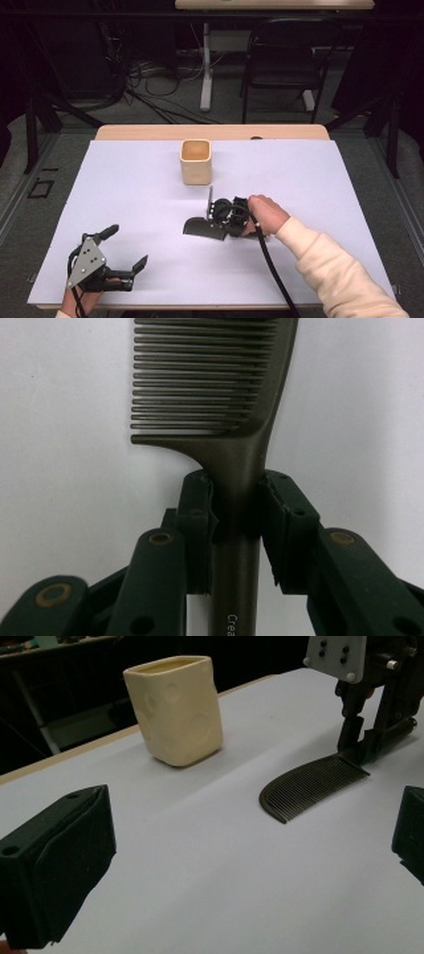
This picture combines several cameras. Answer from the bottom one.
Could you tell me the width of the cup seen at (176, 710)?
0.095 meters
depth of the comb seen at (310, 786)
0.279 meters
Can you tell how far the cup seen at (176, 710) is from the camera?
0.306 meters
